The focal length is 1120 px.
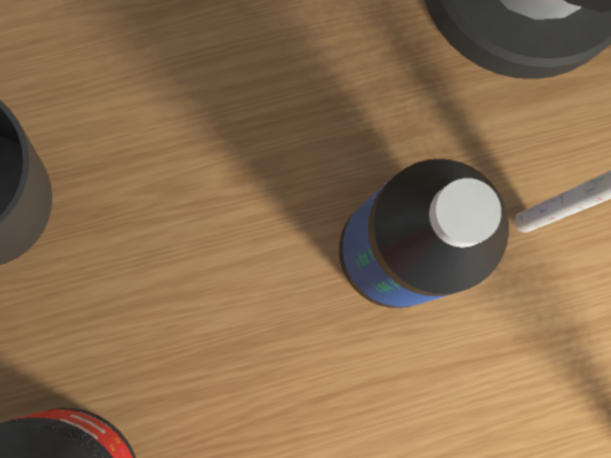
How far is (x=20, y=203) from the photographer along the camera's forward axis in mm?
548

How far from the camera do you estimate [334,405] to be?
25.98 inches

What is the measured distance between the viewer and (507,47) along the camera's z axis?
66.5 cm

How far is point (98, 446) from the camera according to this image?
473 millimetres

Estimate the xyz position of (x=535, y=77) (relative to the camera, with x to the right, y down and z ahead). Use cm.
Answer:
(14.1, -9.3, 69.4)

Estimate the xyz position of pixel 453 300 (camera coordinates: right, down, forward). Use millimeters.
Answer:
(89, 43, 677)

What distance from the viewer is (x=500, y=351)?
0.676 metres

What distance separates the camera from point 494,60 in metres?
0.676

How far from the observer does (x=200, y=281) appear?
66.0cm

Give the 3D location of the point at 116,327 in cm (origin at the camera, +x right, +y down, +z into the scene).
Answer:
(-11.1, 5.8, 65.0)

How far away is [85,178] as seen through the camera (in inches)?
25.96

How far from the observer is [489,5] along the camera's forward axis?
66.7 centimetres
